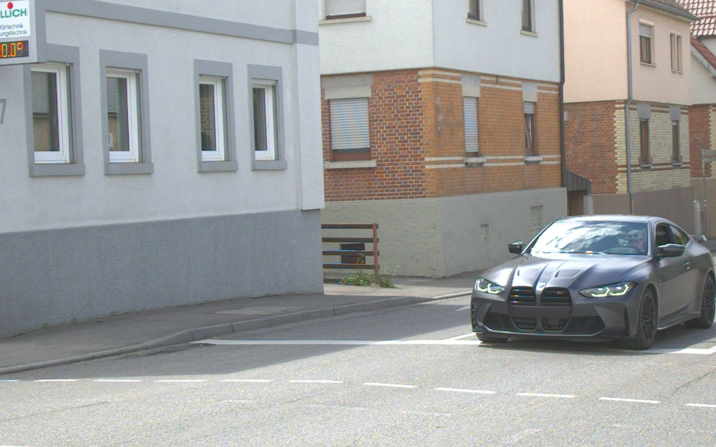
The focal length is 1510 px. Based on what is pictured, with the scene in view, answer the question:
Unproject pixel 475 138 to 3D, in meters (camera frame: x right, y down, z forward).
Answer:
(2.53, -1.82, 32.50)

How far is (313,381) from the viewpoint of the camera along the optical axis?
13.4m

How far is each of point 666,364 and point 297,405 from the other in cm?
469

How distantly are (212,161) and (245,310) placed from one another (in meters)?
2.43

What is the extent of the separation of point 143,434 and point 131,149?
11.7m

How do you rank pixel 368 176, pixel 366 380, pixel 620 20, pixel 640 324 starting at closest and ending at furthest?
pixel 366 380, pixel 640 324, pixel 368 176, pixel 620 20

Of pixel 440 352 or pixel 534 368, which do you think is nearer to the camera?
pixel 534 368

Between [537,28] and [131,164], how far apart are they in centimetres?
1808

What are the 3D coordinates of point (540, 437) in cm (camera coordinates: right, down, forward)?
(120, 141, 1000)

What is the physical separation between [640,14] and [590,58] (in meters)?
1.91

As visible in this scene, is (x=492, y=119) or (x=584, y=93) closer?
(x=492, y=119)

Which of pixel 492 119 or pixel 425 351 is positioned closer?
pixel 425 351

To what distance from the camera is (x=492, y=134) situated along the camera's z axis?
3347 centimetres

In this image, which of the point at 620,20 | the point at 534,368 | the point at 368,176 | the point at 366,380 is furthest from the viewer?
the point at 620,20

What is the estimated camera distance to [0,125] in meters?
18.0

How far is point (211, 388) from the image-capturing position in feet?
42.8

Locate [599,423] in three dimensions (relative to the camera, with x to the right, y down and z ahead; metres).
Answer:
(1.71, 1.41, 10.72)

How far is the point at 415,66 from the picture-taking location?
31.2 m

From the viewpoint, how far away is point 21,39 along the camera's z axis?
17660 mm

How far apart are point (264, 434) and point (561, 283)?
627 cm

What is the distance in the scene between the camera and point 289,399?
1211 cm

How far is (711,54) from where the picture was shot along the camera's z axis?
5655 cm

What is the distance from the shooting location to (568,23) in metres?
38.4
